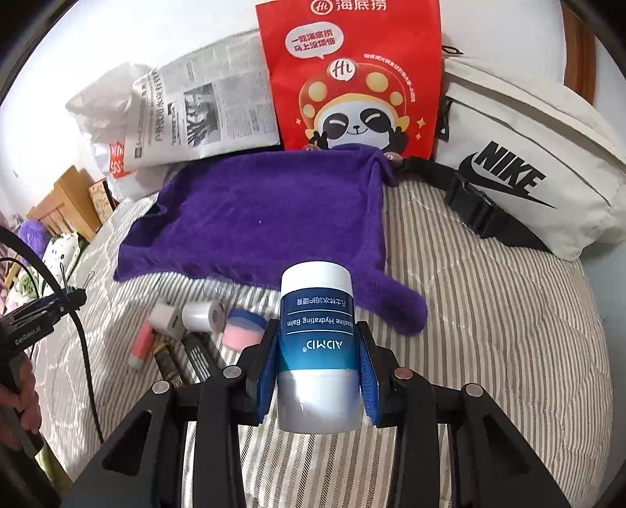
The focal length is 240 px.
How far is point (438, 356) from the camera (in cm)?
16.7
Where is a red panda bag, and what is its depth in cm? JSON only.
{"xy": [355, 69], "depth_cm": 22.6}
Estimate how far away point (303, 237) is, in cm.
25.8
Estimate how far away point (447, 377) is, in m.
0.154
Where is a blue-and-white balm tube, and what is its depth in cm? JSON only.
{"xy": [318, 358], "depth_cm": 8.5}
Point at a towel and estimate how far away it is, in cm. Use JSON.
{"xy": [240, 219], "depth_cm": 29.3}
